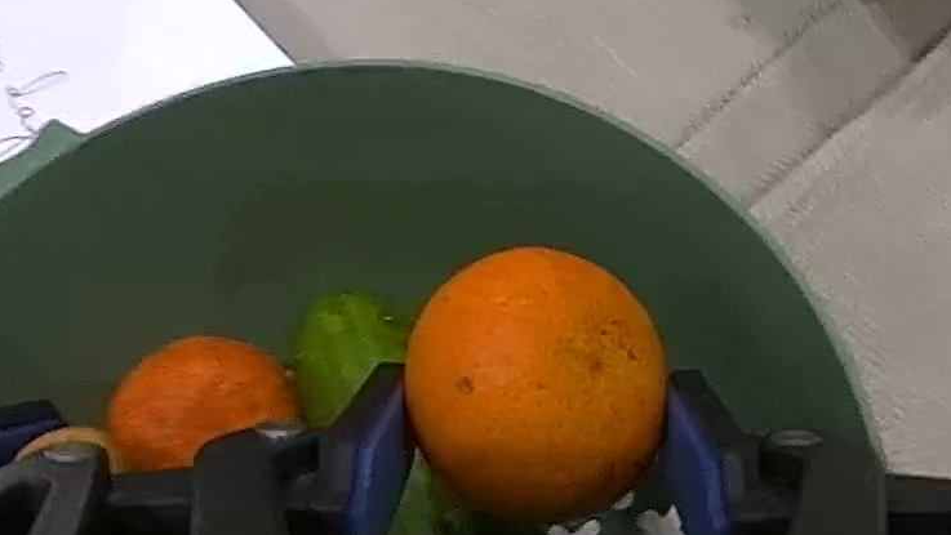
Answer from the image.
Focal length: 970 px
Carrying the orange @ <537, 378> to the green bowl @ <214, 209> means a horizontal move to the left in the frame.
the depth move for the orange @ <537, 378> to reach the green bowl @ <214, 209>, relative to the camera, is farther
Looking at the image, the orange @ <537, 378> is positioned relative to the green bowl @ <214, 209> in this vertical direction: down.
